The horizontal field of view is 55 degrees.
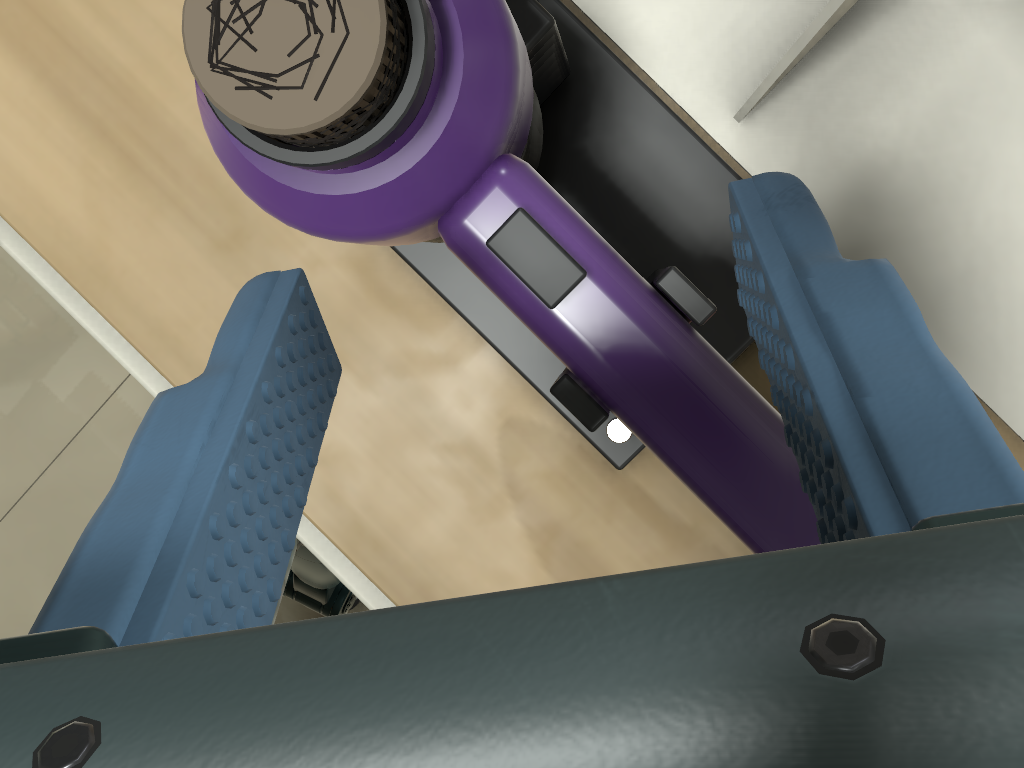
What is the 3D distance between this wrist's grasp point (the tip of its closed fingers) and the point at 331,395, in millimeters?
35

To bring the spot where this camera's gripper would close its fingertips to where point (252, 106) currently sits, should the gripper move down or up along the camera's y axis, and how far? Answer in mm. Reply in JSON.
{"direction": "up", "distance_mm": 36}

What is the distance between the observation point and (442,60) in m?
0.210

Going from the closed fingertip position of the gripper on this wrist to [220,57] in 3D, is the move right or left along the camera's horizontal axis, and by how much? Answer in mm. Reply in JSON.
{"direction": "left", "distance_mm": 57}

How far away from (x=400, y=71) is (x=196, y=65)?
3.9cm

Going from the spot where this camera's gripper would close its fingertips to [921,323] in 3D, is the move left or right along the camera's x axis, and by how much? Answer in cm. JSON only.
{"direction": "right", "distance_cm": 4.2}

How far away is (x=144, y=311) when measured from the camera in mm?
398

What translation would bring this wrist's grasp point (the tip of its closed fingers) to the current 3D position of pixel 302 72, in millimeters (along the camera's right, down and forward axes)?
(-41, -42, 31)

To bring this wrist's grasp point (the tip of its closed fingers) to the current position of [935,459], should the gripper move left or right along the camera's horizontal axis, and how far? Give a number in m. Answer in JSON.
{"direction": "right", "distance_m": 0.035}

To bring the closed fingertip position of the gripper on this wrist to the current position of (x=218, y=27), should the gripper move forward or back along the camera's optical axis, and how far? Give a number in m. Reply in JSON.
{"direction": "forward", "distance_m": 0.032}

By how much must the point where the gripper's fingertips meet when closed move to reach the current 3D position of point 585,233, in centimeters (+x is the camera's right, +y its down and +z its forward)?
(1.5, -1.9, 7.6)

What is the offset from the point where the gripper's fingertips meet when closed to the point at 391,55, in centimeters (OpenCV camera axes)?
(-2.5, -4.7, 3.6)

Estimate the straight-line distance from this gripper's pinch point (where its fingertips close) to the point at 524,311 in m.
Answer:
0.079

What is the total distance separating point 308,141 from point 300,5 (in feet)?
0.086

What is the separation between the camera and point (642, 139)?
0.361m

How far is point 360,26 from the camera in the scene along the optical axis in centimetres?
18.1

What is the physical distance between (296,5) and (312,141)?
2.6cm

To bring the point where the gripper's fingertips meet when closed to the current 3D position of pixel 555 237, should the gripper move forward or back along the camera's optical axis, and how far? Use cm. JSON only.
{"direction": "forward", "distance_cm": 7.4}

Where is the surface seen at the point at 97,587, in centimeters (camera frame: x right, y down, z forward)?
(-4.1, 2.0, 9.8)

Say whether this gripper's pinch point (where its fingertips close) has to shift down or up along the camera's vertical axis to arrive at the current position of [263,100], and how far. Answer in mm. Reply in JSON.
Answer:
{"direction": "up", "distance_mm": 37}
